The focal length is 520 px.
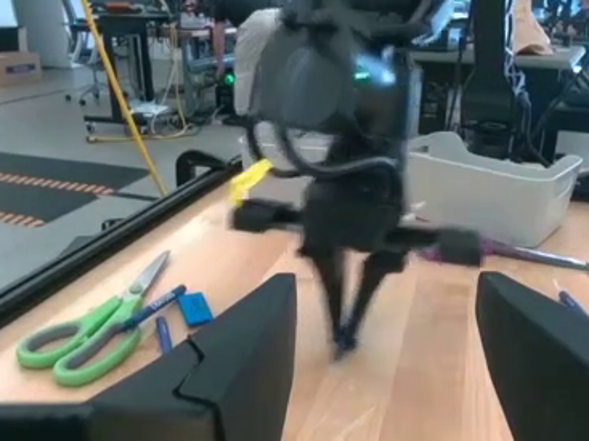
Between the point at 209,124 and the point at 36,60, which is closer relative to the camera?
the point at 209,124

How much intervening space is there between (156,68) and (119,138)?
28.34 inches

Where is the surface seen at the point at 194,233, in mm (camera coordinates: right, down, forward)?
(-108, 14, 586)

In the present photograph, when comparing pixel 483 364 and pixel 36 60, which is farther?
pixel 36 60

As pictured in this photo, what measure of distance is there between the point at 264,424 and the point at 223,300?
0.383m

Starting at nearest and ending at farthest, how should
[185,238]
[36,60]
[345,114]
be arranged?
[345,114] < [185,238] < [36,60]

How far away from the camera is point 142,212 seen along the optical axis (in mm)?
598

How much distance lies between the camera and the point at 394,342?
39.5 centimetres

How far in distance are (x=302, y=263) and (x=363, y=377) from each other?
17.9 centimetres

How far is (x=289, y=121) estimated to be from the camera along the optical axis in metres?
0.283

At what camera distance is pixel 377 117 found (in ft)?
1.048

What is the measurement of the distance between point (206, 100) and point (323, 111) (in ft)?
15.479

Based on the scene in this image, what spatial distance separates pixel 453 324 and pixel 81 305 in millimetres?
309

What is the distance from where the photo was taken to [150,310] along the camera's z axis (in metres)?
0.429

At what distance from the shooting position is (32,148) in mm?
4045

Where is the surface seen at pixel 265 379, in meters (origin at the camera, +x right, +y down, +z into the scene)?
(-0.004, 0.024, 0.080)

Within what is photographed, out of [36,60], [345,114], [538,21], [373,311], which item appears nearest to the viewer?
[345,114]

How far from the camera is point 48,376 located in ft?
1.214

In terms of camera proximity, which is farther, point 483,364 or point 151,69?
point 151,69

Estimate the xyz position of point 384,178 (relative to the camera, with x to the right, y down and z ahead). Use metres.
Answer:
(0.055, -0.026, 0.314)

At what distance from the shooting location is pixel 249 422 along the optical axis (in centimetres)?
7.2

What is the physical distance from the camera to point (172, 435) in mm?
49
